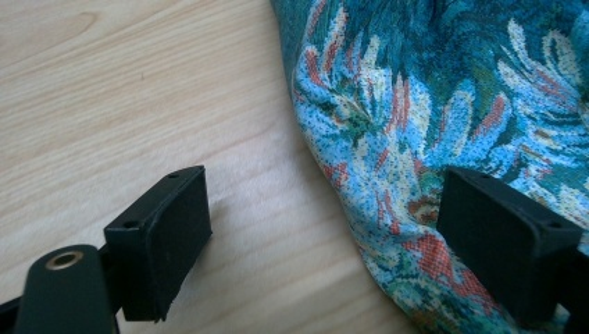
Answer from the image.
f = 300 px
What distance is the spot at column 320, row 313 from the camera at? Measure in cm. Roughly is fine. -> 9 centimetres
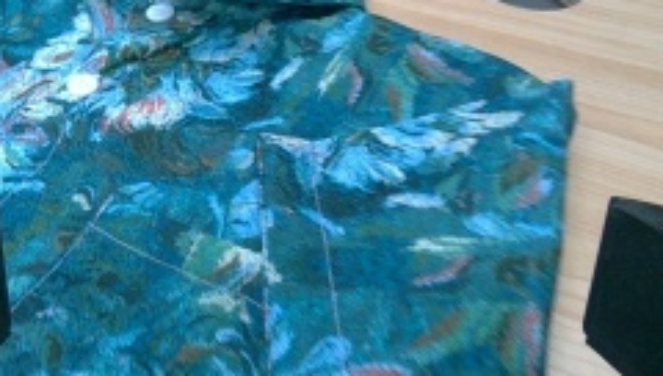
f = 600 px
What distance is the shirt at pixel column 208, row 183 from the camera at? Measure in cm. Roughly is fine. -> 20 centimetres
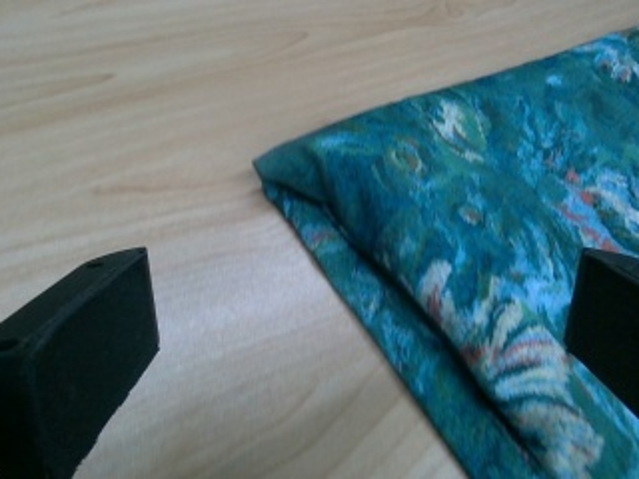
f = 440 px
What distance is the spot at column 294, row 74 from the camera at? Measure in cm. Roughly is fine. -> 21 centimetres
